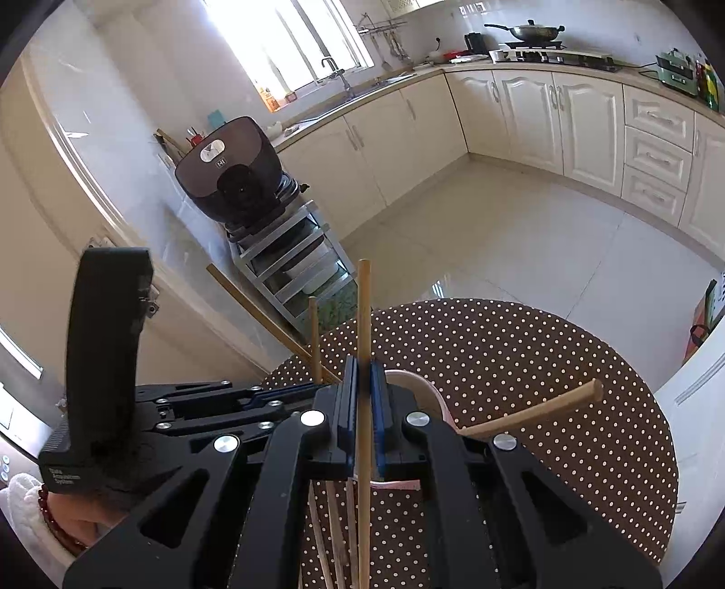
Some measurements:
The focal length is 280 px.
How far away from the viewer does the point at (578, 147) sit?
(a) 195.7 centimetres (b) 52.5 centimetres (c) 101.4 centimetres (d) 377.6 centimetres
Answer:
(c) 101.4 centimetres
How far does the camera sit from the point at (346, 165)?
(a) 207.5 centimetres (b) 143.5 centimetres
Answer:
(b) 143.5 centimetres
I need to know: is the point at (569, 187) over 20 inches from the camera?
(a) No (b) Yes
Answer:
(b) Yes
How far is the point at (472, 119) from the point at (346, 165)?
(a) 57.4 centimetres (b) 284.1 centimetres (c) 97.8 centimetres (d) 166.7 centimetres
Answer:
(c) 97.8 centimetres
